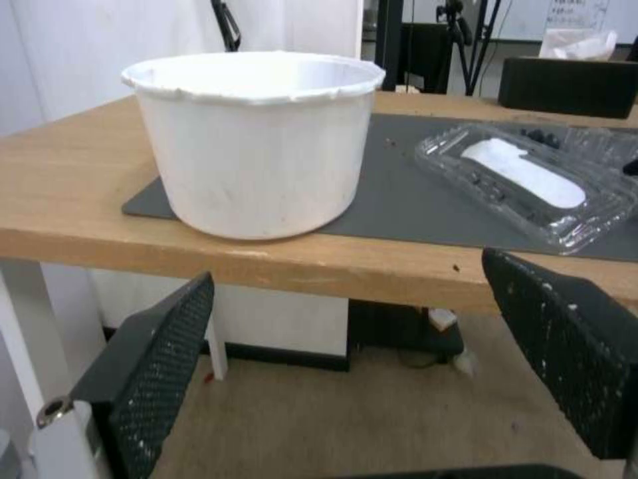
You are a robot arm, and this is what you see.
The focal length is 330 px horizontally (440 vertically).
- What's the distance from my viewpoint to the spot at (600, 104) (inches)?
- 25.8 in.
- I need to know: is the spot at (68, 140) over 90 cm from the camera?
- No.
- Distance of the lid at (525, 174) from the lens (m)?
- 0.308 m.
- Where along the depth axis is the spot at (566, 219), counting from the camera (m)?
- 0.278 m.
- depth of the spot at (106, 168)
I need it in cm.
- 37.3 cm.
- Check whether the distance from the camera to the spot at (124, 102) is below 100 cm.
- Yes.
